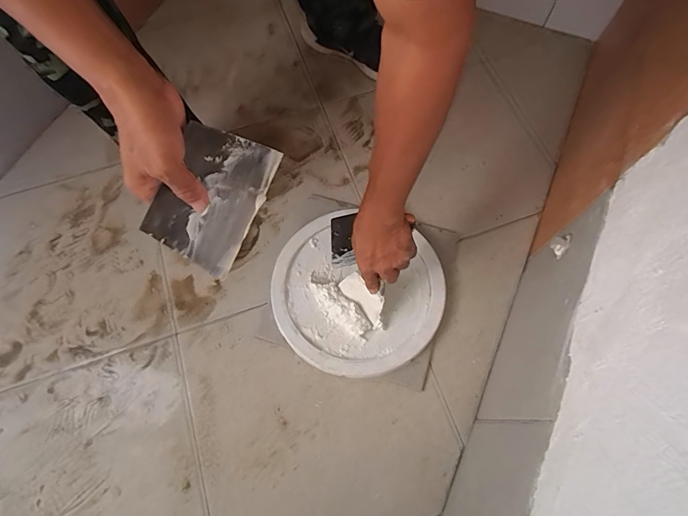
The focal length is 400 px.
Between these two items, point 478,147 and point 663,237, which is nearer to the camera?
point 663,237

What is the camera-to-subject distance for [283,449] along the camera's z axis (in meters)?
0.651

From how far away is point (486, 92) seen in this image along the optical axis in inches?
36.21

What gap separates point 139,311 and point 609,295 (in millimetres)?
735

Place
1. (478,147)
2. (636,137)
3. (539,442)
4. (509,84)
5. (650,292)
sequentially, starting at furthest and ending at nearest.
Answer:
1. (509,84)
2. (478,147)
3. (636,137)
4. (539,442)
5. (650,292)

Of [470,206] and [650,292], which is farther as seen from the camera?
[470,206]

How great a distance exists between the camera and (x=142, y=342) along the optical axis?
0.723 metres

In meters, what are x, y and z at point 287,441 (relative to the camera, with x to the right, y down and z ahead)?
(-0.093, 0.300, 0.655)

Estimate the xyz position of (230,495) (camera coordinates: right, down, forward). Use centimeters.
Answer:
(-17.9, 37.4, 63.2)

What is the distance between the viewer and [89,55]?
12.34 inches

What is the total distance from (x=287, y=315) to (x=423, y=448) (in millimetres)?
313

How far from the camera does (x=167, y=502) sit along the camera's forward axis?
630 millimetres

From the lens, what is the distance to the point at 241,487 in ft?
2.086

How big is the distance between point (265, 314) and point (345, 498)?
1.073 ft

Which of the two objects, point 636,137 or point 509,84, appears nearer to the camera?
point 636,137

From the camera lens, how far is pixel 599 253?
45.5 cm

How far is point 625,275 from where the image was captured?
37.4 centimetres

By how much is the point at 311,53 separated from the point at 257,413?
82.9 centimetres

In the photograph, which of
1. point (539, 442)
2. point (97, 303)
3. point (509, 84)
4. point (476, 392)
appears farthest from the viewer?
point (509, 84)

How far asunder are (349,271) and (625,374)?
48.5cm

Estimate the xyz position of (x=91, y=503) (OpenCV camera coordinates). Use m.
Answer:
(-0.395, 0.384, 0.627)

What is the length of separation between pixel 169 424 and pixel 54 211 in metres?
0.525

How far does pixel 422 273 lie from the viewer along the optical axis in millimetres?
735
